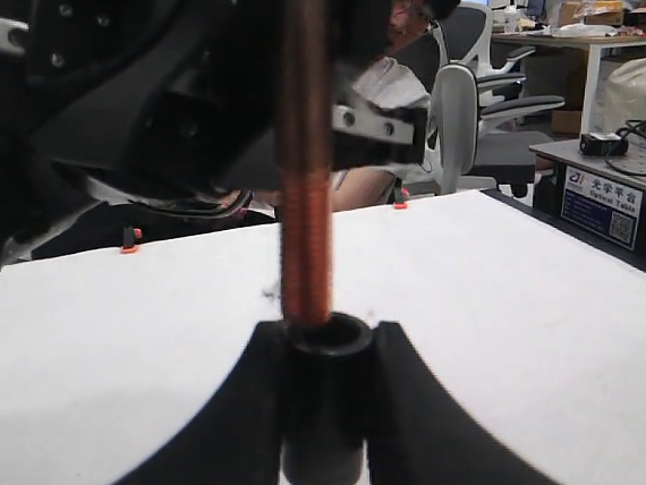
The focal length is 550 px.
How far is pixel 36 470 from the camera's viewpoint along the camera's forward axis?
1.106 ft

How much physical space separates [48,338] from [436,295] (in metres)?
0.339

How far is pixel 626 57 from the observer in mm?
2841

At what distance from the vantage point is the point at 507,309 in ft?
1.575

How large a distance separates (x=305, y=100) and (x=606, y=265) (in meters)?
0.540

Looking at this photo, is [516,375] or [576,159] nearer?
[516,375]

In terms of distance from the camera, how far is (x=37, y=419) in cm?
38.0

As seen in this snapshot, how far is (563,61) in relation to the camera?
3.224 metres

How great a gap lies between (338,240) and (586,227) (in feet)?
1.021

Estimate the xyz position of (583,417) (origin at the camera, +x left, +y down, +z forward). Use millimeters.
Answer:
(-163, 109, 354)

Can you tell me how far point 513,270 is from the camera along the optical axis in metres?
0.549

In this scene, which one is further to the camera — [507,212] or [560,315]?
[507,212]

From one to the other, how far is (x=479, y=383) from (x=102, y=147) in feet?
1.084

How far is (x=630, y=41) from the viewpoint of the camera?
268.1 centimetres

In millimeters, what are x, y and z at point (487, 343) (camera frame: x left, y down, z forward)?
(-129, 79, 435)

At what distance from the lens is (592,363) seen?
405 mm

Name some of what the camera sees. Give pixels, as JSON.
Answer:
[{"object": "black sleeve", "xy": [323, 399]}]

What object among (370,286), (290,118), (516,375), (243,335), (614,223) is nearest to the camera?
(290,118)
